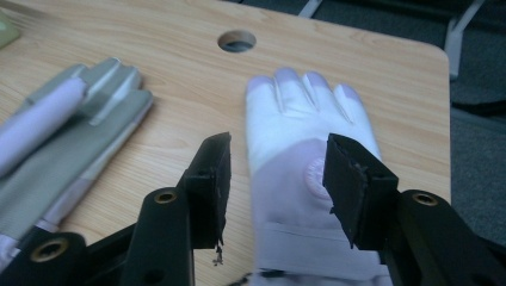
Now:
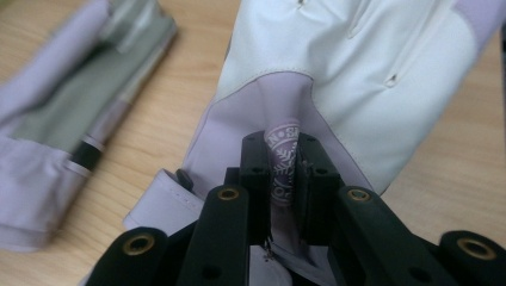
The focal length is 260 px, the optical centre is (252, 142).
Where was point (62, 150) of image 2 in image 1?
[9, 237]
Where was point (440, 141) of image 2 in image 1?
hidden
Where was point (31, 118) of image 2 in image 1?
out of view
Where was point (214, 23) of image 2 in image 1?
[191, 96]
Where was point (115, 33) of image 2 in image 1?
[90, 104]
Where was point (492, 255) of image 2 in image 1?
on the gripper
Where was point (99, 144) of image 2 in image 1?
[52, 226]
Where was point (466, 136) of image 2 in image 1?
hidden
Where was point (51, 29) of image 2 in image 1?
[31, 86]
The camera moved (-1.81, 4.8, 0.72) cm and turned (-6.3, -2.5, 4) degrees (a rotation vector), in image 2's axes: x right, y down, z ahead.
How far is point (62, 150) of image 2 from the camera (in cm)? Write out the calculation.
Same point in image 1: (9, 237)
Lens distortion: small
Without the rotation = (9, 237) rotated by (6.3, 2.5, -4) degrees = (43, 218)
Disparity in y = 218 - 150 = 68 px
Pixels from centre = 218 - 142 = 76 px
Depth = (focal length * move down - pixels from centre * move ahead) / disparity = (260 * 4.8 - 76 * 0.72) / 68 = (1248 - 54.72) / 68 = 1193.28 / 68 = 17.5 cm
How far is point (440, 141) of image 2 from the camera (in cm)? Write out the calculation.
Same point in image 1: hidden, so can't triangulate
Depth ≈ 18.3 cm
